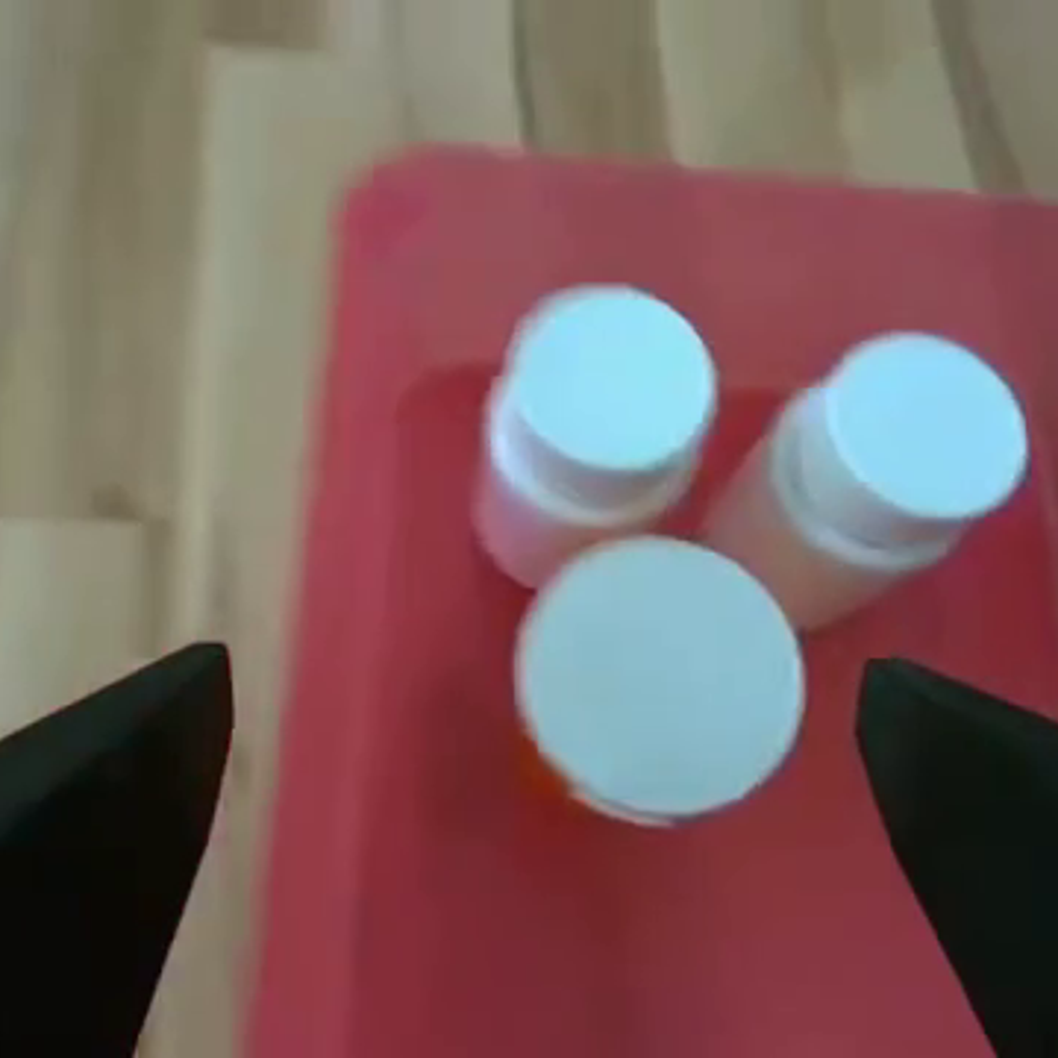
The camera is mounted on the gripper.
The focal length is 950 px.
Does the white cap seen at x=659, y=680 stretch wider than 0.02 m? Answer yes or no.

yes

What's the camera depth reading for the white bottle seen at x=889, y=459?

Around 0.168 m.

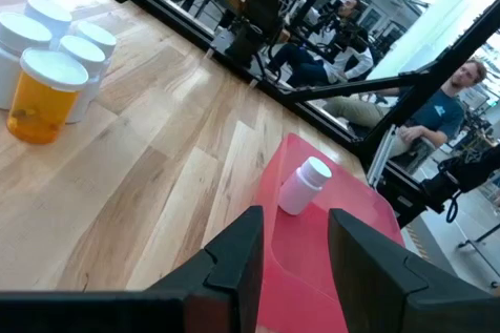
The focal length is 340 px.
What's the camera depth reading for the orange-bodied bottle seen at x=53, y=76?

Around 0.251 m.

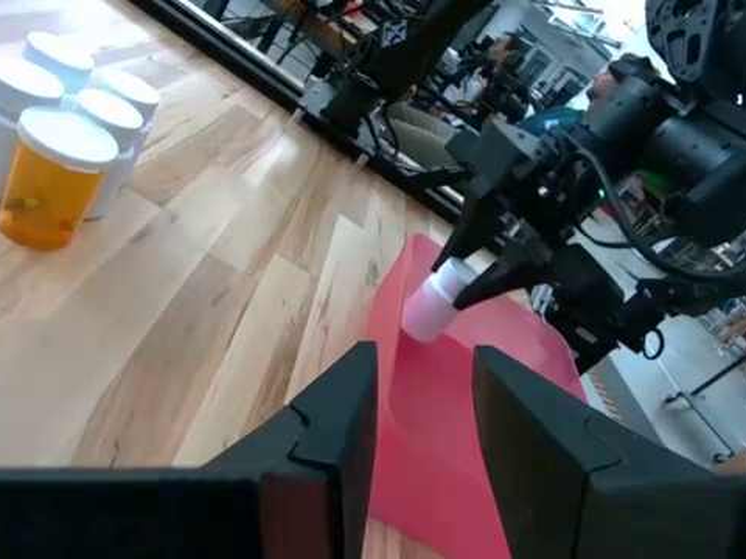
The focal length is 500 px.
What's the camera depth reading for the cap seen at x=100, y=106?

Around 0.291 m.

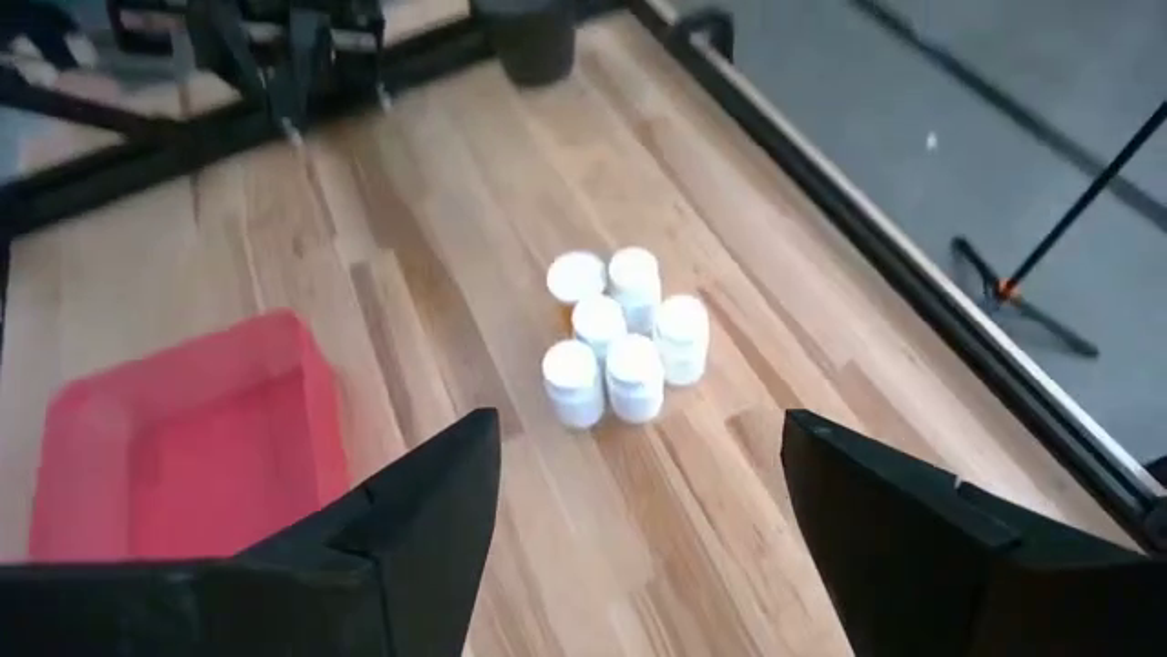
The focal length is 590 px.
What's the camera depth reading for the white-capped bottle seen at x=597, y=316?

Around 0.416 m.

